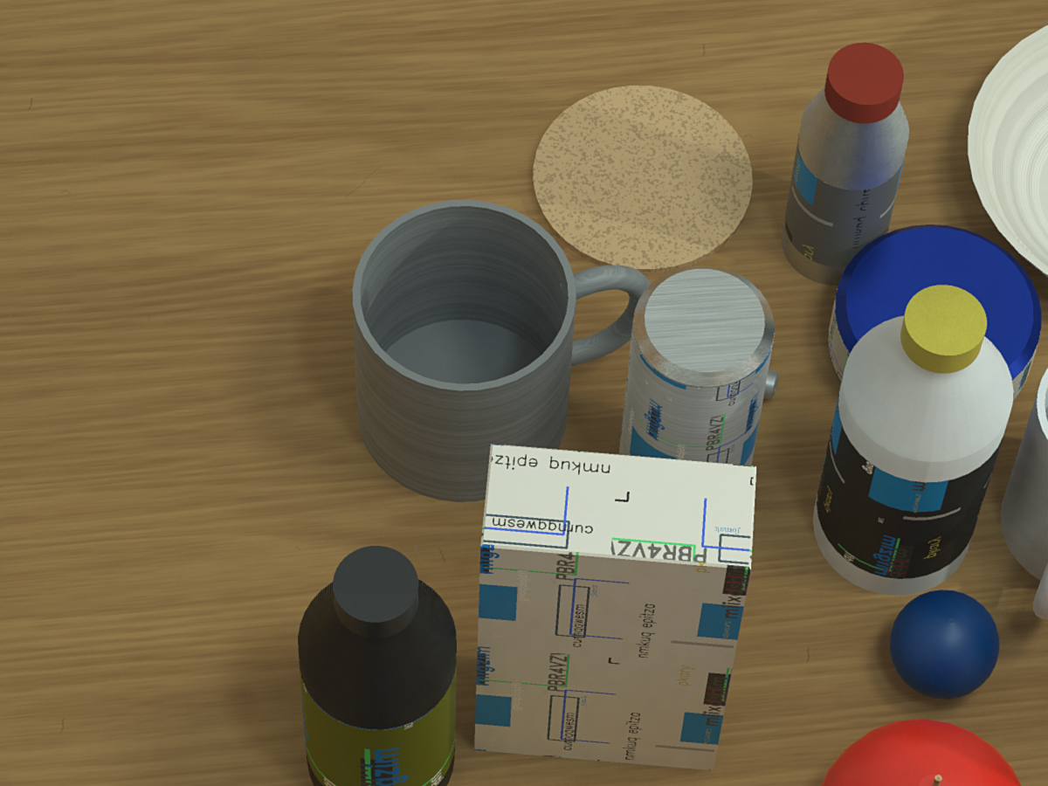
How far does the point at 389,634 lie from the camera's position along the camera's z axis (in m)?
1.172

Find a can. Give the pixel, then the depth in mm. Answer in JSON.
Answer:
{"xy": [697, 368], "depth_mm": 1235}

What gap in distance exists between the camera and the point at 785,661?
132.4 centimetres

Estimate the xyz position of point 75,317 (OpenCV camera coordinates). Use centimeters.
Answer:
(-18.7, -3.2, 139.5)

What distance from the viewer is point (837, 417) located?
127.6 cm

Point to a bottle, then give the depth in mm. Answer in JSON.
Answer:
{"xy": [913, 445], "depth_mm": 1240}

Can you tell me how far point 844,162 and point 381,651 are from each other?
299 mm

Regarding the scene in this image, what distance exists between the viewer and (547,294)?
4.404 feet

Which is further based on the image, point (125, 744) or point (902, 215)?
point (902, 215)

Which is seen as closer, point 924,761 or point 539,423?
point 924,761

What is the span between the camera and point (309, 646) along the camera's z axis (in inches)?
47.22

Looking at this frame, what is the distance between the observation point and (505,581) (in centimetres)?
117.1

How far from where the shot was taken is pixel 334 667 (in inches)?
46.85

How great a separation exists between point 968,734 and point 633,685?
0.127m

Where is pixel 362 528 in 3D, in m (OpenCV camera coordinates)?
(-0.065, 0.055, 1.349)

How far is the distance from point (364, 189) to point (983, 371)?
0.318 metres

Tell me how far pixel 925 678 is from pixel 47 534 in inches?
13.98

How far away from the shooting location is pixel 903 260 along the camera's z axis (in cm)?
137.7

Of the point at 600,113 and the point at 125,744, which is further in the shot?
the point at 600,113
